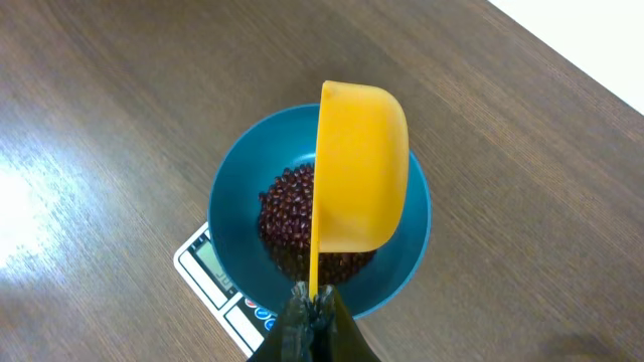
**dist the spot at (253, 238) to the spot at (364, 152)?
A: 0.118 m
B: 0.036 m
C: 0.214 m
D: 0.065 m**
C

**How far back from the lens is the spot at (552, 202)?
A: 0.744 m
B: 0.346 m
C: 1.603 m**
B

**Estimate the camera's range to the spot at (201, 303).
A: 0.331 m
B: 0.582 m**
A

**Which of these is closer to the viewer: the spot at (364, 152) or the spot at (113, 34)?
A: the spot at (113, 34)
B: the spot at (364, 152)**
B

